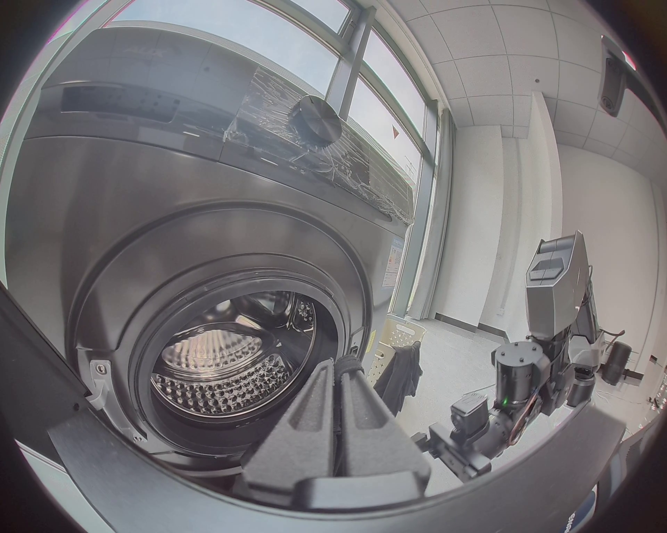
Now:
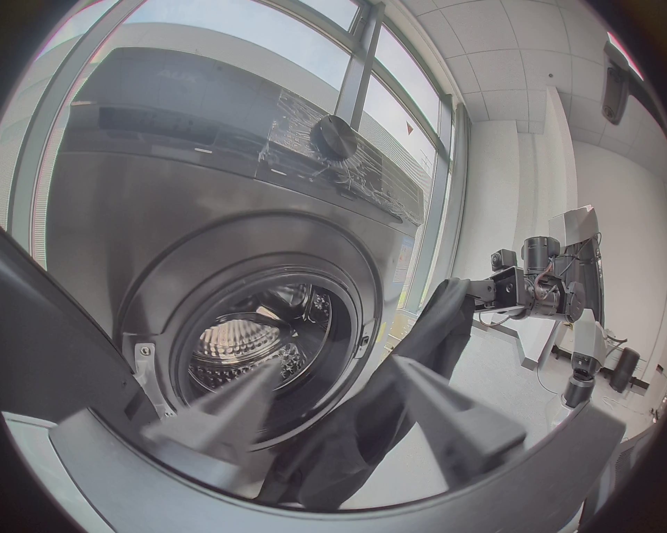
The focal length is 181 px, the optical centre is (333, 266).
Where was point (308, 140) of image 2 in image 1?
[285, 120]
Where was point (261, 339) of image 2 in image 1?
[243, 350]
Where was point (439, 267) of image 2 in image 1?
[425, 271]
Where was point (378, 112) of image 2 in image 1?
[364, 117]
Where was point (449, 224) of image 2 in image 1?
[434, 228]
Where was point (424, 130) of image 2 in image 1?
[410, 135]
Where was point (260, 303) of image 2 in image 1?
[239, 312]
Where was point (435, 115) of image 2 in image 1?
[421, 120]
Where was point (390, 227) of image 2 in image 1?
[379, 226]
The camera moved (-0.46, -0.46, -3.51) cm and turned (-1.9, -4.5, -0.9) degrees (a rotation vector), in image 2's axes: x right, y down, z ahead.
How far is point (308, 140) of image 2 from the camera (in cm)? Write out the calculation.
Same point in image 1: (285, 120)
Lens distortion: too large to triangulate
Depth by eye ≈ 17.5 cm
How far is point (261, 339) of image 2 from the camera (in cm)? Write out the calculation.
Same point in image 1: (243, 350)
Lens distortion: too large to triangulate
Depth by eye ≈ 54.8 cm
